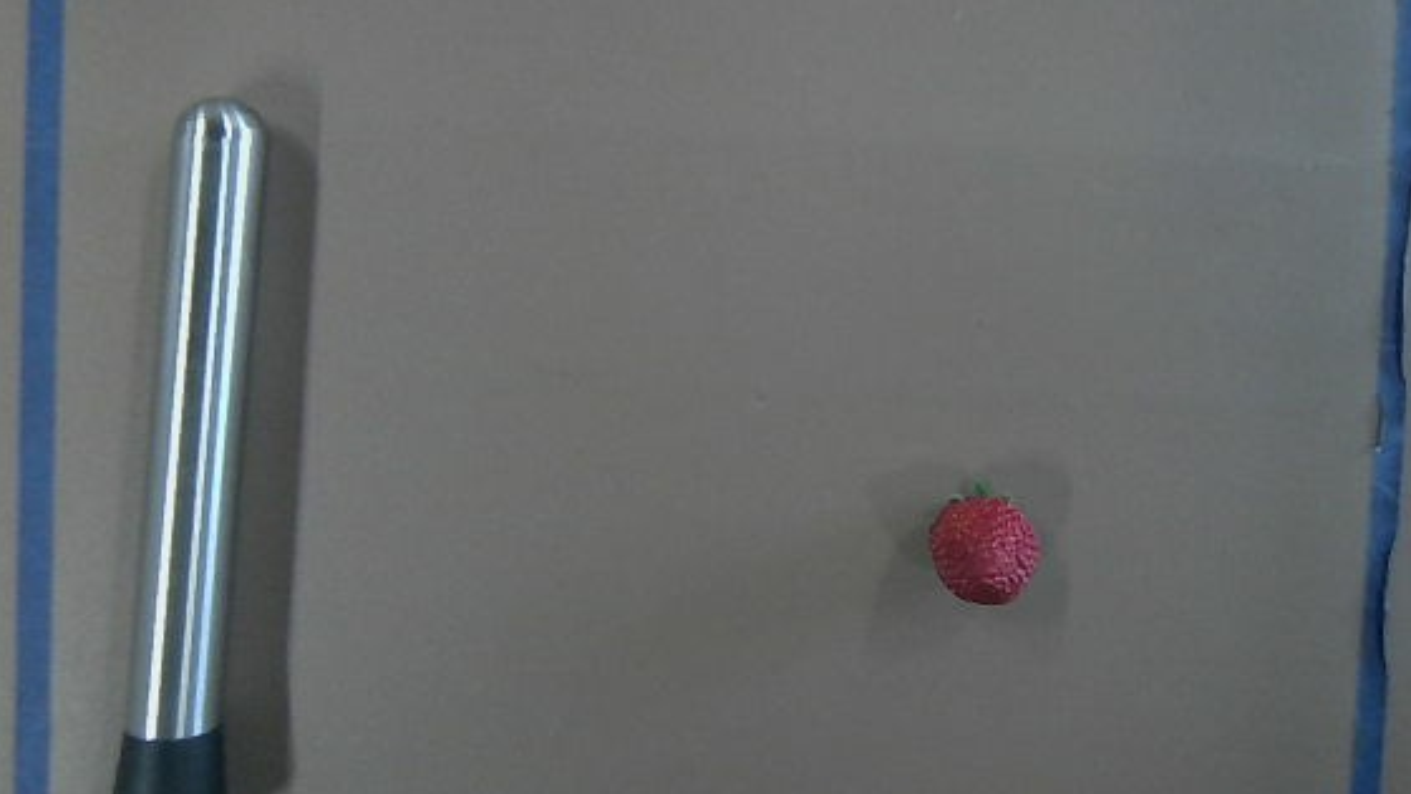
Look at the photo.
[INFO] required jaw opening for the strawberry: 1.2 inches
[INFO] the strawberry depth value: 12.8 inches
